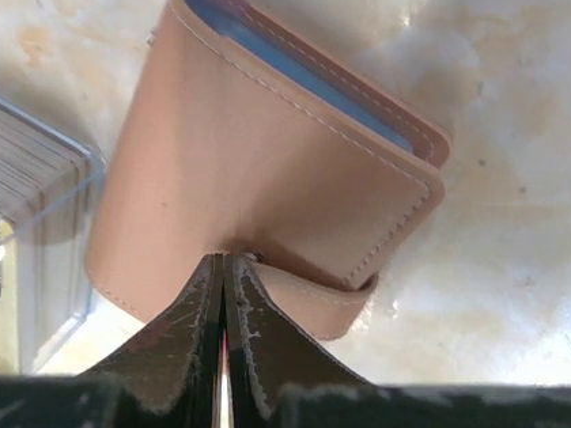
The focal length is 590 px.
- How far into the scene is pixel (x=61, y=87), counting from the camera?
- 18.1cm
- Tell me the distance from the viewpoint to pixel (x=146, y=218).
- 16.2cm
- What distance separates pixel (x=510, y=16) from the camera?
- 11.8cm
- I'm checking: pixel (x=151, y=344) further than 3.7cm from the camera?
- yes
